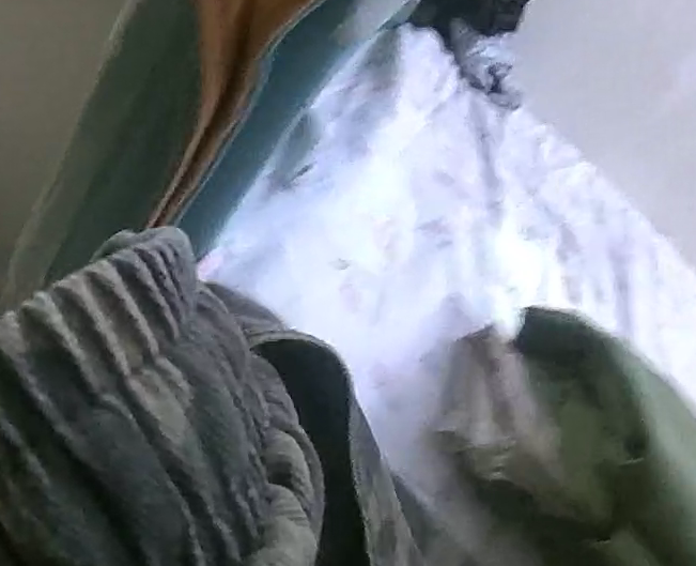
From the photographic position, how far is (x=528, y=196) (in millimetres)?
829

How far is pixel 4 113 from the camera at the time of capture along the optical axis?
48.7cm

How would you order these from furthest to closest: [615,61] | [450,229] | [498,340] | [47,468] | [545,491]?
[615,61] → [450,229] → [498,340] → [545,491] → [47,468]

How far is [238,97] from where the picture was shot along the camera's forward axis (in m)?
0.231

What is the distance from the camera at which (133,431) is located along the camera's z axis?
2.71 inches

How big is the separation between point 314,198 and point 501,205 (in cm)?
37.4

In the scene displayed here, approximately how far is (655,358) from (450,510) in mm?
556

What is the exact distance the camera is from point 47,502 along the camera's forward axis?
0.060m

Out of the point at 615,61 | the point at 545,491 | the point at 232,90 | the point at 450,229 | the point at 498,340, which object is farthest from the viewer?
the point at 615,61

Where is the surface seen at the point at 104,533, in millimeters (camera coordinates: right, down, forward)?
(-26, 27, 63)

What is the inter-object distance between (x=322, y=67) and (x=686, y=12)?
1.311 meters

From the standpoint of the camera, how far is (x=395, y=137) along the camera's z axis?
0.579 metres

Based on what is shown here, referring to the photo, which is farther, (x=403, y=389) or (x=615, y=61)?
(x=615, y=61)

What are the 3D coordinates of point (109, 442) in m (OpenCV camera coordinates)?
(-0.026, 0.017, 0.066)

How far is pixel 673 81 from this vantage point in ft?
4.159

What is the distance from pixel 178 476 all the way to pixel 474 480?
315mm

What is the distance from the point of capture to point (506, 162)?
2.864ft

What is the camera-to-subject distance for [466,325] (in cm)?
45.2

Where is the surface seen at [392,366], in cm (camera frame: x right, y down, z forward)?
(2.5, 4.6, 36.6)

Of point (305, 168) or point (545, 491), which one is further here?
point (305, 168)

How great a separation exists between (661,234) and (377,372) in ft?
4.253

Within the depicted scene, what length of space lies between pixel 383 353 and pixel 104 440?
303 mm

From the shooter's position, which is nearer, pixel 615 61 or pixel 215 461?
pixel 215 461
